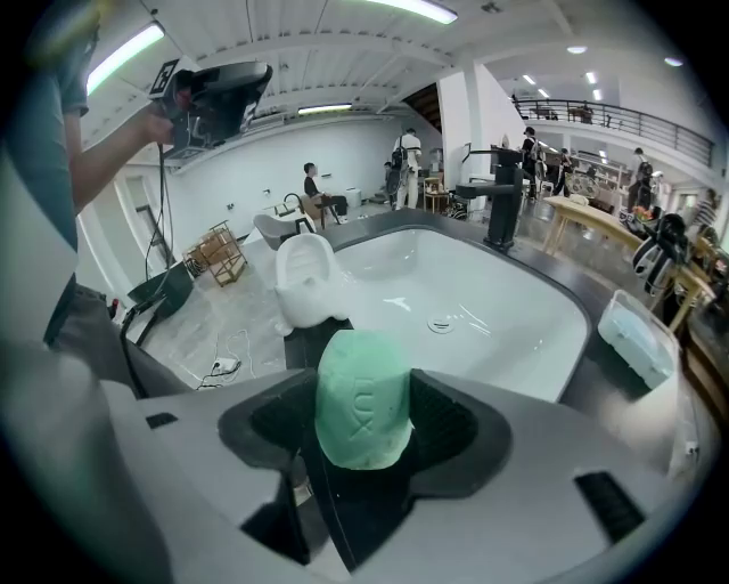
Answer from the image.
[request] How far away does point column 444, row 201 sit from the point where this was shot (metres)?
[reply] 2.981 metres
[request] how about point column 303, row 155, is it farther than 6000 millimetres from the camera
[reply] No
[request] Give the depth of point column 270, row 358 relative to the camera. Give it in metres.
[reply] 1.034 metres
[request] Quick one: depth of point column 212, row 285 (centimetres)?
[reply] 214.9 centimetres
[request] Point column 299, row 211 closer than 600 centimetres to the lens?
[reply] Yes
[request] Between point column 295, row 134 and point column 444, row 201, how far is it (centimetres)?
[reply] 425.8 centimetres
